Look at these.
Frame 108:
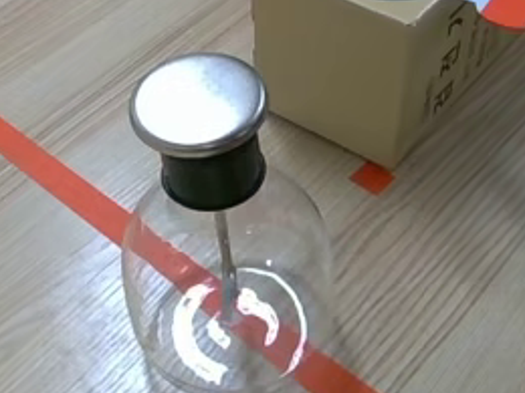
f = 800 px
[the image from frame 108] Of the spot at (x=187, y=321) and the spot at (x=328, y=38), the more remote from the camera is the spot at (x=328, y=38).
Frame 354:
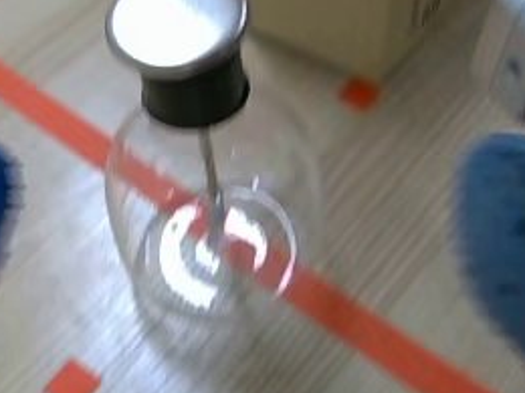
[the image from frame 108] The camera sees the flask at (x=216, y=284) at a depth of 12.4 inches.
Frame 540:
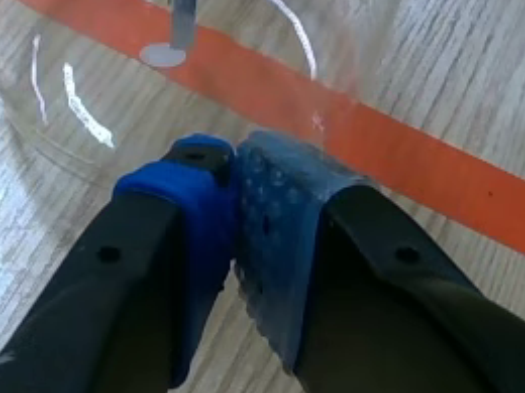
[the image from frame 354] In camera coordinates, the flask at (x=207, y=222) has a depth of 12.2 inches.
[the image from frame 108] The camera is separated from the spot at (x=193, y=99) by 10.7 inches.
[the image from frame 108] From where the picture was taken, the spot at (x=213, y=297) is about 12.5 inches away.
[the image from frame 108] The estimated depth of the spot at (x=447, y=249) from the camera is 16.4 inches.
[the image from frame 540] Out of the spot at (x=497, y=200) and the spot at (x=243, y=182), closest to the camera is the spot at (x=243, y=182).
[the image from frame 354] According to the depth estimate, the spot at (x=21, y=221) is 15.5 inches from the camera.
